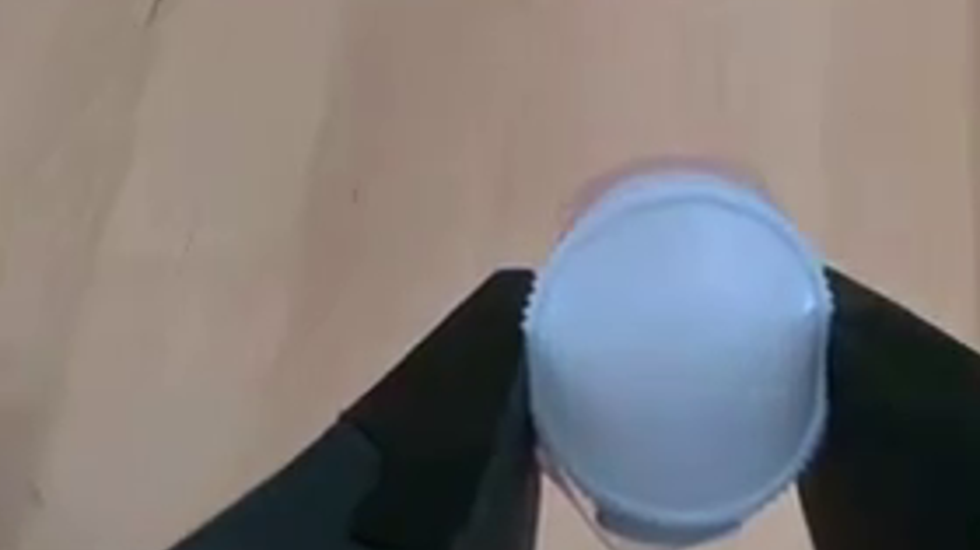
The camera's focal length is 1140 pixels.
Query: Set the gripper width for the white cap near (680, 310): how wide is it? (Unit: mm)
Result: It's about 24 millimeters across.
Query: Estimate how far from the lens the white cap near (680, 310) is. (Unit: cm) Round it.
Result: Close to 9 centimeters.
